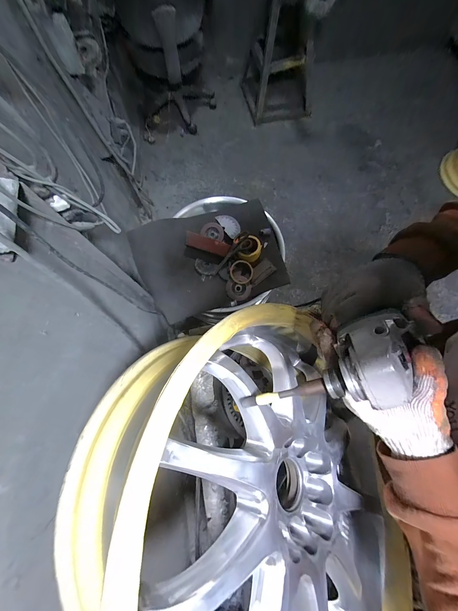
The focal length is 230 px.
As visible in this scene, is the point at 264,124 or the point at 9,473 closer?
the point at 9,473

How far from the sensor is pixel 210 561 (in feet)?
0.72

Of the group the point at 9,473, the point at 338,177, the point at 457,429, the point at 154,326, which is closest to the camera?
the point at 457,429

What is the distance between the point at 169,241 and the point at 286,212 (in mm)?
766

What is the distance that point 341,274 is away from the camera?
127.5 cm

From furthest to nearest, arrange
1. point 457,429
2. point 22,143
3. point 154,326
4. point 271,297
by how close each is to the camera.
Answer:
point 271,297 → point 154,326 → point 22,143 → point 457,429

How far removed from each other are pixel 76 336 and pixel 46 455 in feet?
0.68

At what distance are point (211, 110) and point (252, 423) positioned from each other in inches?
73.40

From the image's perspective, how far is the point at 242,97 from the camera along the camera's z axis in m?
1.48

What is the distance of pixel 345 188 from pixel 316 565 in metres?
1.58

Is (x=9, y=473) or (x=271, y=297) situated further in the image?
(x=271, y=297)

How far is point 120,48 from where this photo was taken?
1.21 metres

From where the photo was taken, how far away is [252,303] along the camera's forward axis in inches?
33.36

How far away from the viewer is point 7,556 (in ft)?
0.92

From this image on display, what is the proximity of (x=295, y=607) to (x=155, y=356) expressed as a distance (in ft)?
1.19

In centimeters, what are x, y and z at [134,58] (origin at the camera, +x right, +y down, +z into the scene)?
(-50.5, -131.8, 122.3)

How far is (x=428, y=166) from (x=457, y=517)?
1738mm

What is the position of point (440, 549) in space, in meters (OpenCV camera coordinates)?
(0.195, 0.225, 0.212)

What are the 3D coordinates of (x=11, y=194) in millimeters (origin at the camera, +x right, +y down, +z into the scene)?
(-323, -164, 340)

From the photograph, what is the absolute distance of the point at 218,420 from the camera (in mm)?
465

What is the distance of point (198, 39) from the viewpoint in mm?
1112

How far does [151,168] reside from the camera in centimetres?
141.8

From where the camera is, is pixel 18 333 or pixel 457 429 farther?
pixel 18 333
